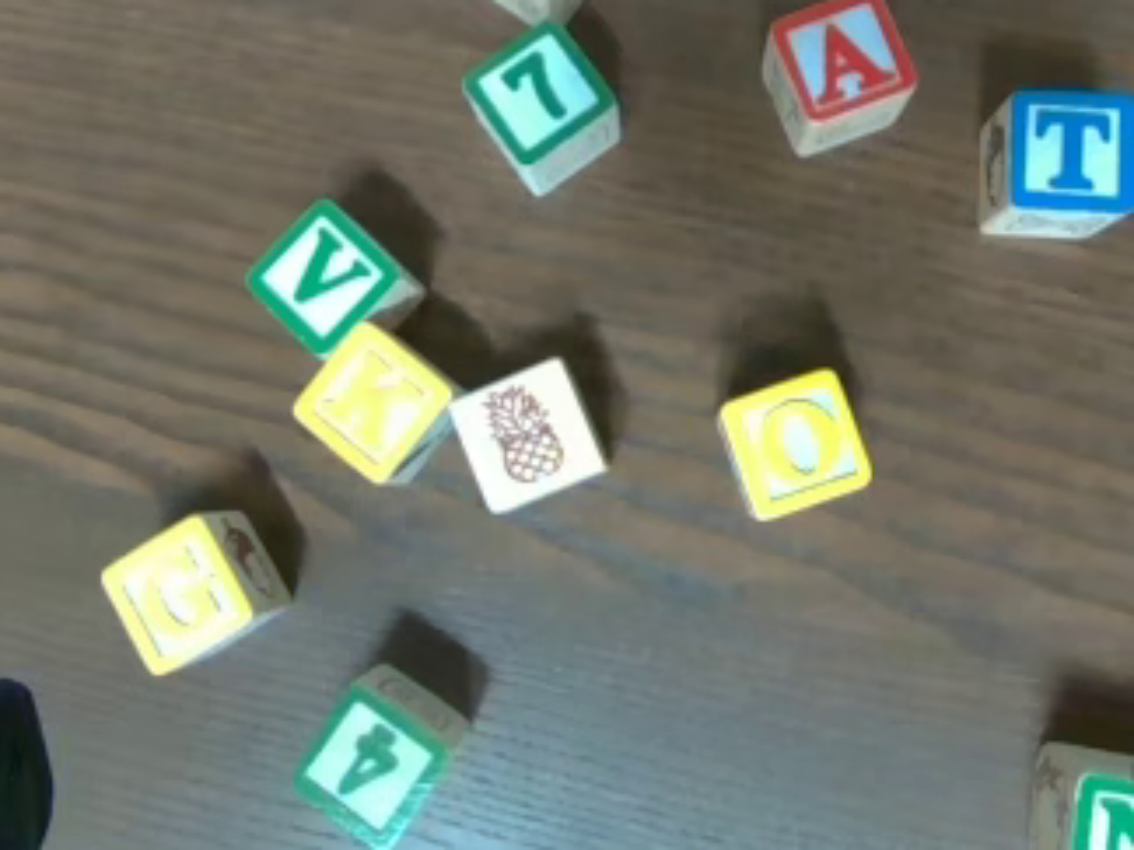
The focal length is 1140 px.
Input: Does the yellow-faced cube at pixel (789, 428) exceed the width that fits between gripper fingers opened to 7 cm?
[A] Yes
[B] No
Output: B
Input: Vertically in the frame, which direction is the blank yellow cube at pixel (197, 589) from the yellow-faced cube at pixel (789, 428): down or up?
[A] down
[B] up
Output: A
Input: For the yellow-faced cube at pixel (789, 428) to end up at the blank yellow cube at pixel (197, 589), does it shift right or left?
[A] left
[B] right
Output: A
